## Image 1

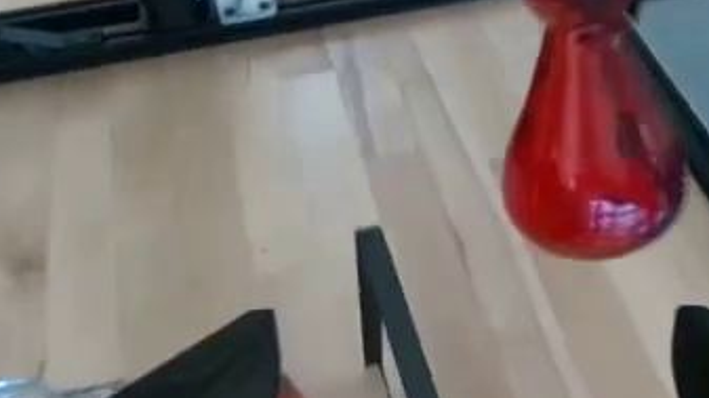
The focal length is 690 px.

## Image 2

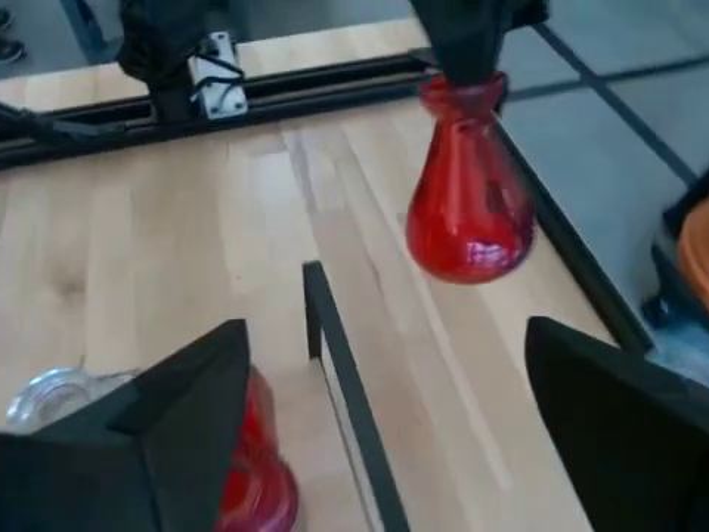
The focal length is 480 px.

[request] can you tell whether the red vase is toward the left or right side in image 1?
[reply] Right.
